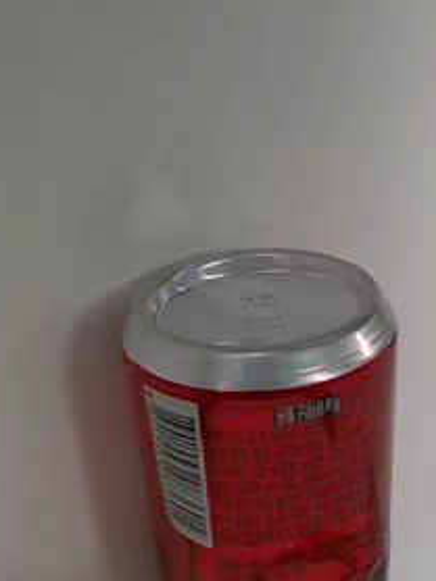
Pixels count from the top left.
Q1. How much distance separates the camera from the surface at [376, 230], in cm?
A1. 21.6 cm.

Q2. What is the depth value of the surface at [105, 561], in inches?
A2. 7.1 in.

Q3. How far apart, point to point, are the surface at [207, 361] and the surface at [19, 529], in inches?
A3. 2.3 in.

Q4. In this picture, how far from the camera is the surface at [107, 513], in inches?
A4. 7.0 in.

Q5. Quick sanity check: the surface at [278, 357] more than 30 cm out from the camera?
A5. No.

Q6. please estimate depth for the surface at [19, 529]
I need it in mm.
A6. 163 mm.

